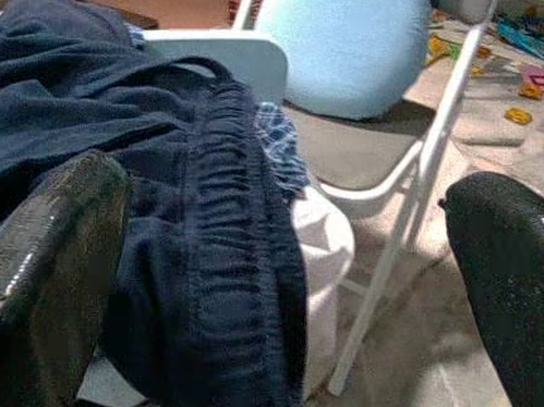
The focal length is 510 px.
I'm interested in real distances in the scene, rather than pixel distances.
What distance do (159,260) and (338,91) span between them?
646mm

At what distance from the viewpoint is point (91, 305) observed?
81mm

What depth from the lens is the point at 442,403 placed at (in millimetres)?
924

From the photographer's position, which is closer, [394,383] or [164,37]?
[164,37]

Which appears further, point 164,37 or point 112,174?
point 164,37

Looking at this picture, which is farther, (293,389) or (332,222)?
(332,222)

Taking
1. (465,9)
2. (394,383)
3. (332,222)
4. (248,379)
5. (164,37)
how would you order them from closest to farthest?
(248,379)
(332,222)
(164,37)
(465,9)
(394,383)

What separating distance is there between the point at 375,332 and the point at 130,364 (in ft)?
2.802

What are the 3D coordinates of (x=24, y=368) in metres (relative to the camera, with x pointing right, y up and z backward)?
(-0.030, -0.020, -0.061)

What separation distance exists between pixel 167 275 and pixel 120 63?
0.210 m

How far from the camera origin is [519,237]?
7.9 cm

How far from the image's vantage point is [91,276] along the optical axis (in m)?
0.080

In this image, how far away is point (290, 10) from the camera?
84.1cm

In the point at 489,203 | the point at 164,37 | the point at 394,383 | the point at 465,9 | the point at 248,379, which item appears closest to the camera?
the point at 489,203

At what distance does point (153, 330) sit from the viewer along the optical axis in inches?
8.99

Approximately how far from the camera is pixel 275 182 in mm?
281

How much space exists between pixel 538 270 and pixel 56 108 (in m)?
0.317

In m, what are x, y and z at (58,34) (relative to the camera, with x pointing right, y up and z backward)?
(-0.170, 0.134, -0.389)

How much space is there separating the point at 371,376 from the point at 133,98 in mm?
771

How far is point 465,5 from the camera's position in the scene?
80.3 centimetres

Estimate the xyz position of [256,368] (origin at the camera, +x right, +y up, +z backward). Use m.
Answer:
(-0.007, -0.073, -0.229)

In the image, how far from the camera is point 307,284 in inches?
10.04

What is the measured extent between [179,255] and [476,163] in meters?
1.399
